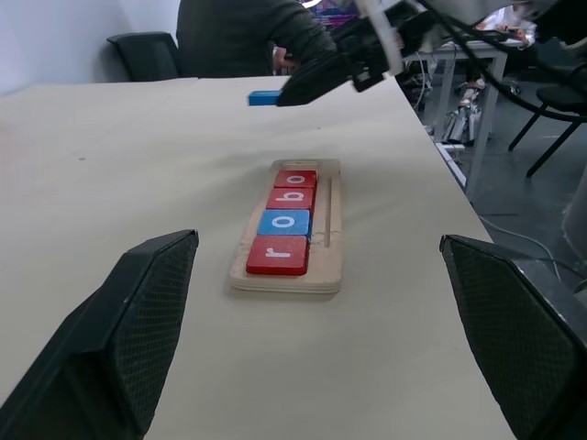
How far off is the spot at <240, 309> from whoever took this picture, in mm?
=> Maybe 184 mm.
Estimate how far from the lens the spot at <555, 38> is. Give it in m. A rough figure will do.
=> It's 0.27 m away.
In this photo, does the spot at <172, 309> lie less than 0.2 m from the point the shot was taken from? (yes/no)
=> Yes.
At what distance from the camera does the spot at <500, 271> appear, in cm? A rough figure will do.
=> Estimated at 7 cm.
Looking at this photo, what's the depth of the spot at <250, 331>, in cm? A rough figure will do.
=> I'd estimate 17 cm.
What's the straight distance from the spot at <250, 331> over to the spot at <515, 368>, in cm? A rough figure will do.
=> Just about 12 cm.
